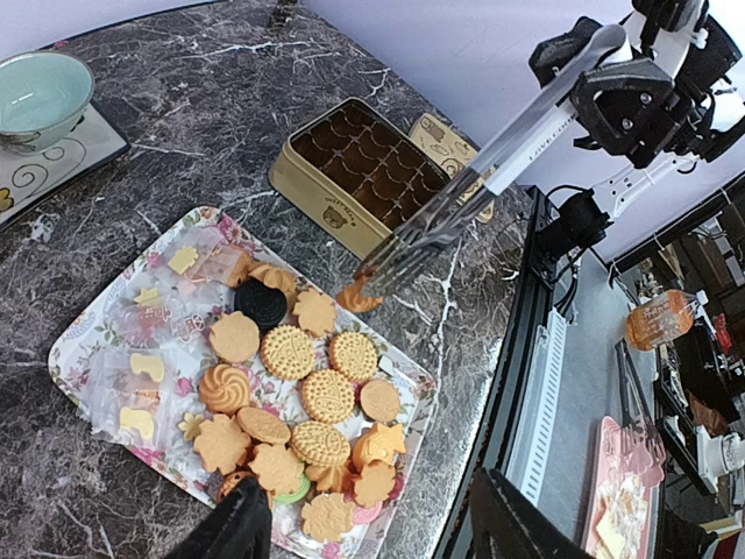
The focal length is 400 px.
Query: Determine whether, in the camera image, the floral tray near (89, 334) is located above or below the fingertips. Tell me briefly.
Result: In the camera image, the floral tray near (89, 334) is above the fingertips.
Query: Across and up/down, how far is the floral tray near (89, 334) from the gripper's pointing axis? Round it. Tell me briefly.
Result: It's 21 cm to the left and 5 cm down.
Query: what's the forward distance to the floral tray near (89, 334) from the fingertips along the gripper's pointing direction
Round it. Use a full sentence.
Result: In the pointing direction, the distance still to close between the jaws and the floral tray near (89, 334) is 15 cm.
